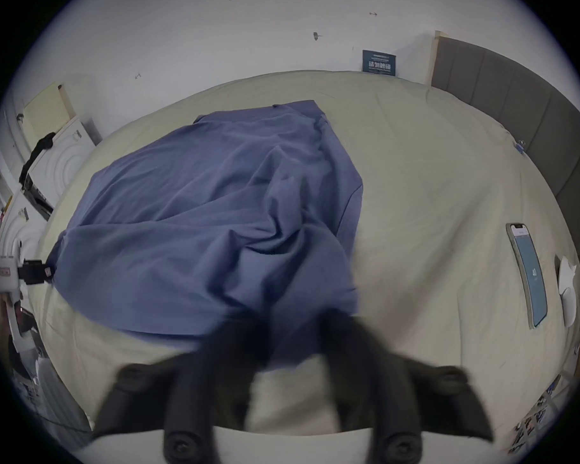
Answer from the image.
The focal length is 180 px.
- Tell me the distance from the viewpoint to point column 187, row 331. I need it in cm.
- 10 centimetres
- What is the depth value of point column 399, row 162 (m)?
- 0.18 metres
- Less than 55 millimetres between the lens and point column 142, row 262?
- No
